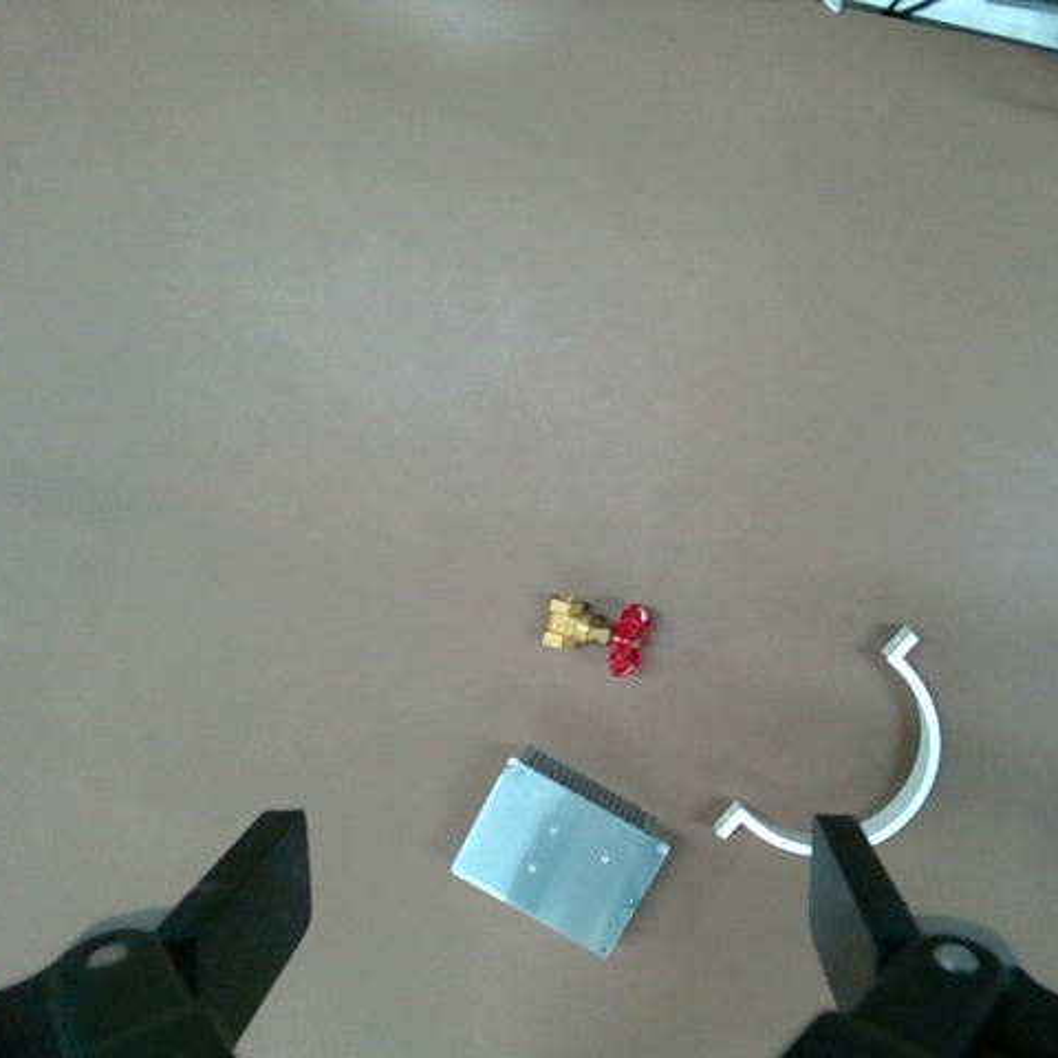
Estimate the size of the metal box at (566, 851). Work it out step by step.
Real size ~ 12.9 cm
Endpoints: (483, 804), (642, 895)
Size in the image = sqrt((642 - 483)**2 + (895 - 804)**2) = 183 px
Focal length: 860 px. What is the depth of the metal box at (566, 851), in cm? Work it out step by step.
Depth = focal length * real size / size in the image = 860 * 12.9 / 183 = 60.6 cm
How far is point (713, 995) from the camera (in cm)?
64.0
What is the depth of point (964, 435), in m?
0.592
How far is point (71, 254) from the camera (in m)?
0.648
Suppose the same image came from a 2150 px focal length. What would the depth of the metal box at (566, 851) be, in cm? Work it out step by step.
Depth = focal length * real size / size in the image = 2150 * 12.9 / 183 = 151.6 cm
